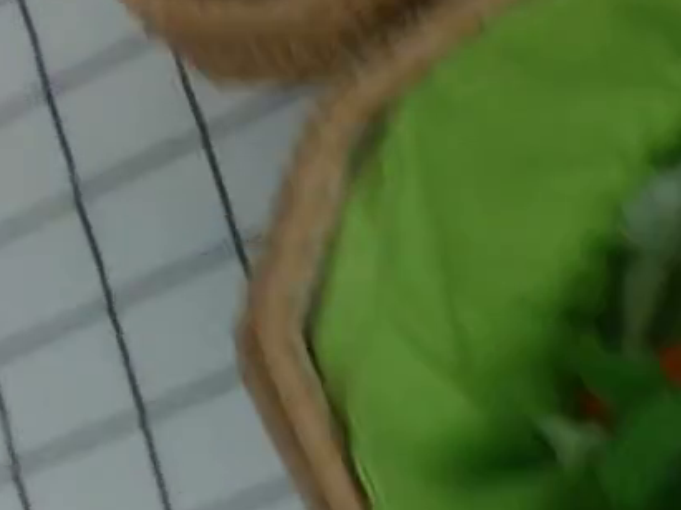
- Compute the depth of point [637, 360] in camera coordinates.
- From where the picture was taken, point [637, 360] is about 35.6 cm away.
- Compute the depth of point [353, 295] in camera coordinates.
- From where the picture was taken, point [353, 295] is about 31.0 cm away.
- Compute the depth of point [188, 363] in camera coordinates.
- From where the picture was taken, point [188, 363] is about 46.4 cm away.
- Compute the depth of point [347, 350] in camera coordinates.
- From where the picture was taken, point [347, 350] is about 30.8 cm away.
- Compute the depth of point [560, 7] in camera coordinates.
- From where the picture was taken, point [560, 7] is about 31.0 cm away.
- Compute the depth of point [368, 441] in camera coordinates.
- From where the picture was taken, point [368, 441] is about 30.3 cm away.
